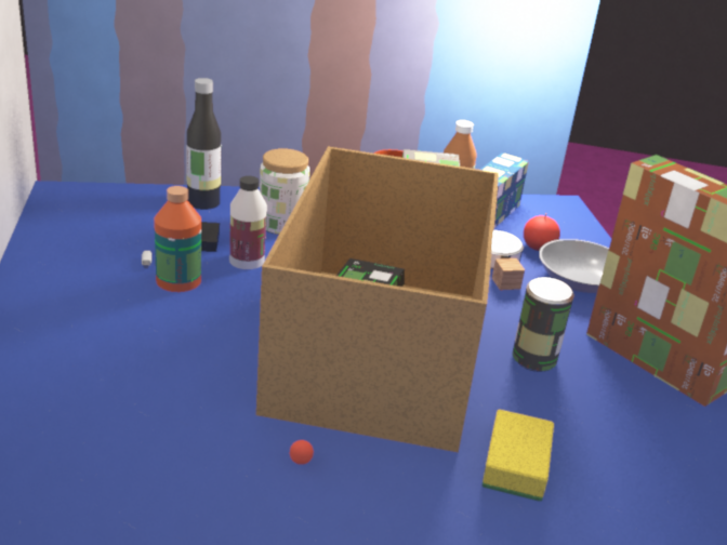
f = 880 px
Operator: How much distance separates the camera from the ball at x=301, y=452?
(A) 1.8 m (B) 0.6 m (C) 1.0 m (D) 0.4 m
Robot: (C)
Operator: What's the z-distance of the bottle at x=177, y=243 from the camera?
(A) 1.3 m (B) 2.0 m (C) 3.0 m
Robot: (A)
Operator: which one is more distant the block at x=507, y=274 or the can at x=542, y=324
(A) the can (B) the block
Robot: (B)
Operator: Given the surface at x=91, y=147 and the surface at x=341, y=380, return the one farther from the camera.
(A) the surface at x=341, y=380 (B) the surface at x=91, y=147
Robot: (B)
